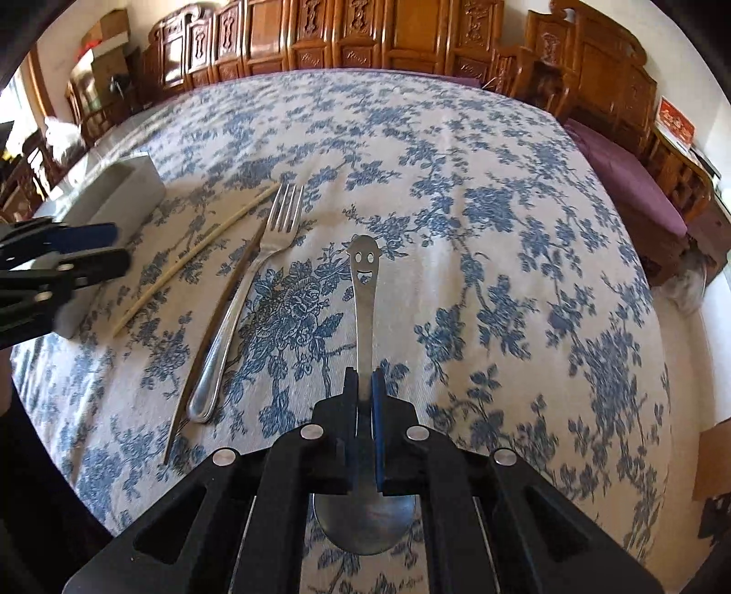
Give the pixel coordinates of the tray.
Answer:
(114,192)

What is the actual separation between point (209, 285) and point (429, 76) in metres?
1.149

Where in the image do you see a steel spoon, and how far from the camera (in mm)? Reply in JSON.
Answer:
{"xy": [363, 283], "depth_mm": 150}

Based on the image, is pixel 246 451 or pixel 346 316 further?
pixel 346 316

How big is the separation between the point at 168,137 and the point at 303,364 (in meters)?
0.505

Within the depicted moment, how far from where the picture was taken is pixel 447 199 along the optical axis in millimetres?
217

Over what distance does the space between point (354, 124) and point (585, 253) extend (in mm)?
296

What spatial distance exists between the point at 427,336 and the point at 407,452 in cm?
9.1

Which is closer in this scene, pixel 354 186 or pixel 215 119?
pixel 354 186

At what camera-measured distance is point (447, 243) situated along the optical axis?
19.1 centimetres

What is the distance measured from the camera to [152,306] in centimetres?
17.0

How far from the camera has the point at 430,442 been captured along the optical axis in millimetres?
74

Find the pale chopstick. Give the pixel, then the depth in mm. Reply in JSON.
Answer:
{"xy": [189, 255], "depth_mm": 189}

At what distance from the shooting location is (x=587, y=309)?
0.165 m

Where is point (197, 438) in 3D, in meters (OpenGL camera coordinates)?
(-0.094, -0.073, -0.126)

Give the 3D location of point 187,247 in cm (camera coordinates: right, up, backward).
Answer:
(-14.8, 5.1, -19.8)

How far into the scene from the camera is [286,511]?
48mm

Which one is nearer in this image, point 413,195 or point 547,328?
point 547,328

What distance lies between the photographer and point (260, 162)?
25.6 centimetres

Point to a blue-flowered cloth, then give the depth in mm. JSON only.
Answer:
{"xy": [457, 183], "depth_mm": 231}

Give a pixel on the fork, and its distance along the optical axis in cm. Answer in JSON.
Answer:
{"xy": [238, 302], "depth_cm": 16.9}

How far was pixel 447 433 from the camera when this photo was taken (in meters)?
0.130
